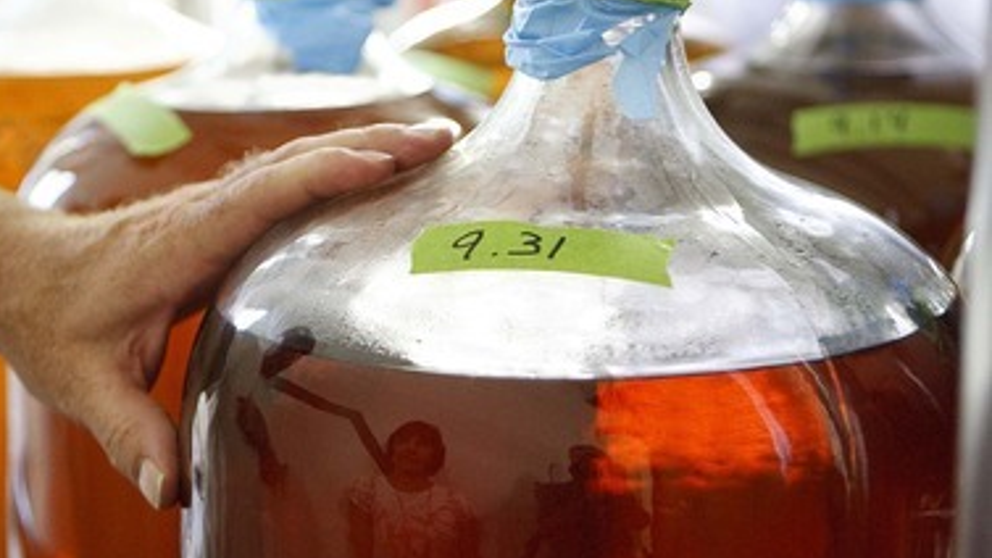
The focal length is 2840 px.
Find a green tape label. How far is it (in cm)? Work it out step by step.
Location: (543, 251)
Endpoints: (414, 243), (669, 256)
Size in pixels = √((669 − 414)² + (256 − 243)²) = 255 px
Physical size ≈ 8.5 cm
Distance = focal length × physical size ÷ size in pixels = 2840 × 8.5 ÷ 255 = 94.7 cm
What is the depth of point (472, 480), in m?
0.912
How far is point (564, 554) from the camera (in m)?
0.901
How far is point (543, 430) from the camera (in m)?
0.906
